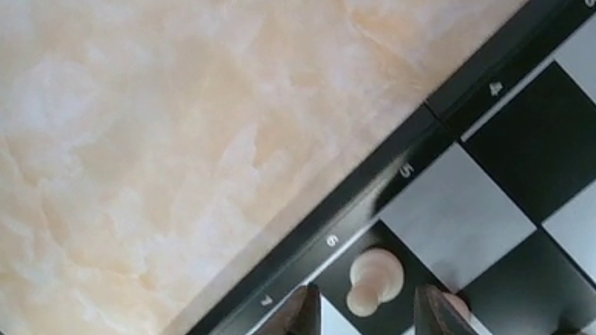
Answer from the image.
How far does the white pawn at (377, 270) sit from the gripper fingertips? around 1.2 inches
